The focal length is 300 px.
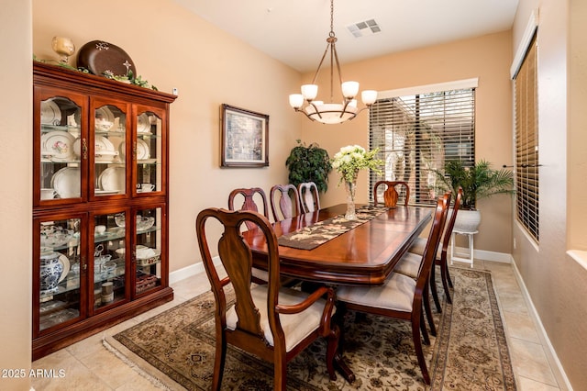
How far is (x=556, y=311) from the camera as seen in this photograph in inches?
73.4

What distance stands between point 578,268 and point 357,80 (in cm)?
418

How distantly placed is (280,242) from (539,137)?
2.22 metres

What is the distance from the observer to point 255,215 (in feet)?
3.92

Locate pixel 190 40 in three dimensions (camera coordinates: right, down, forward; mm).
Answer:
(-1189, -1781, 3436)

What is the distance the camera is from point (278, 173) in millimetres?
4992

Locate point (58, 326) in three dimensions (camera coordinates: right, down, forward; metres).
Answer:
(-1.64, 0.91, 2.08)

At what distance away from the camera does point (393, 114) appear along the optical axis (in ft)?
15.5

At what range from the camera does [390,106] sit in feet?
15.6

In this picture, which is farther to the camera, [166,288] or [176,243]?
[176,243]

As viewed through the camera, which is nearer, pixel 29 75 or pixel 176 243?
pixel 29 75

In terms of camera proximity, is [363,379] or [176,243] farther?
[176,243]

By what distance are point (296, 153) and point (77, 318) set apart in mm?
3625

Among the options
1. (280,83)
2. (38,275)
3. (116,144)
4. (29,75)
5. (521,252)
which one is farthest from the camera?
(280,83)

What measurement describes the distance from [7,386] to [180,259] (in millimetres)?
1942

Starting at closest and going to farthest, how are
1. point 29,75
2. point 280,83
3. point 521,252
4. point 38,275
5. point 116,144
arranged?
point 29,75 < point 38,275 < point 116,144 < point 521,252 < point 280,83

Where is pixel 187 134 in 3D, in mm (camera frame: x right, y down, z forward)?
(-1215, -699, 3418)

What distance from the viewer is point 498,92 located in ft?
13.0

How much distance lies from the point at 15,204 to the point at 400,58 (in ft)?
15.9

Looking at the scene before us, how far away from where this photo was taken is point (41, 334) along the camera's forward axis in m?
1.99

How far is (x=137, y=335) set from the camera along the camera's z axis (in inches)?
87.4

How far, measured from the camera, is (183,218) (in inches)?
135

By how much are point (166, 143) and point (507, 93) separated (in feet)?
13.9
